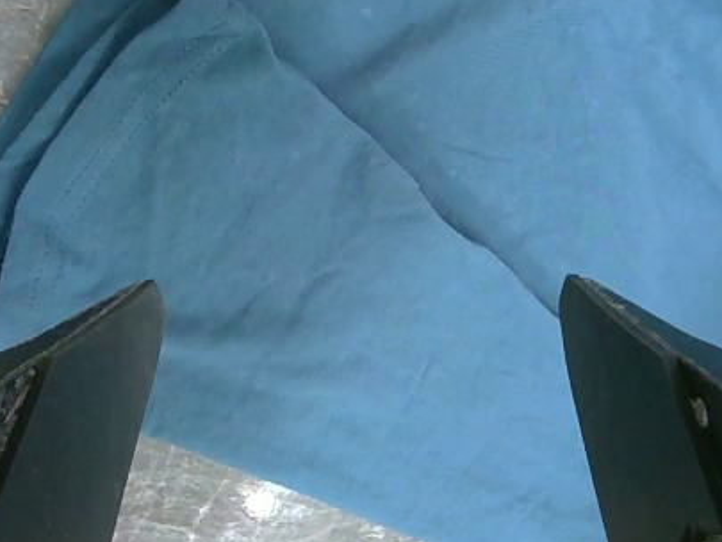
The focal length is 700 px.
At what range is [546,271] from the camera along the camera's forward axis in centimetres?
30.6

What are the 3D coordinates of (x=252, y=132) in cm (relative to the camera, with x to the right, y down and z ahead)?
(-3.4, -4.3, 21.6)

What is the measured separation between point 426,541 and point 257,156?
20.0cm

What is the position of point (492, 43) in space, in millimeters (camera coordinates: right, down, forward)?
(50, -85, 256)

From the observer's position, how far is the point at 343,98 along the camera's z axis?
0.778 feet

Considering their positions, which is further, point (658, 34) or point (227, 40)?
point (658, 34)

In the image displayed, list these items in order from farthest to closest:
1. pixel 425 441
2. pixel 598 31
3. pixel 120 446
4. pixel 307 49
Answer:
pixel 425 441 > pixel 598 31 > pixel 307 49 > pixel 120 446

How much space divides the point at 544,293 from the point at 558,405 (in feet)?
0.206

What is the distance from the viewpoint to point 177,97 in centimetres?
20.2

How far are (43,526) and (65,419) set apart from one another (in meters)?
0.015

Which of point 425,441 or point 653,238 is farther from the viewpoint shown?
point 653,238

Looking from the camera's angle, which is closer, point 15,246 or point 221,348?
point 15,246

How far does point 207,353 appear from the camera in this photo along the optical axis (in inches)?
9.60

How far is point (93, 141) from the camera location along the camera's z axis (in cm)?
19.7

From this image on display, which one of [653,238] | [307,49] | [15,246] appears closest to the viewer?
[15,246]

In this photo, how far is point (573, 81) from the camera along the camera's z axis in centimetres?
27.9

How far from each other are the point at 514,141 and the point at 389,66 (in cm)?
6.5

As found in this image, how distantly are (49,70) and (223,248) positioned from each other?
7.7cm

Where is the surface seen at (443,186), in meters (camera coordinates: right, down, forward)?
(0.031, -0.033, 0.267)

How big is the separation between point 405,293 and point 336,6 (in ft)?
0.358

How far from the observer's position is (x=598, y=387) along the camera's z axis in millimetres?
128

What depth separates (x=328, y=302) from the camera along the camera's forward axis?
257mm

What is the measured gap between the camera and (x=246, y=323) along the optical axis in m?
0.246
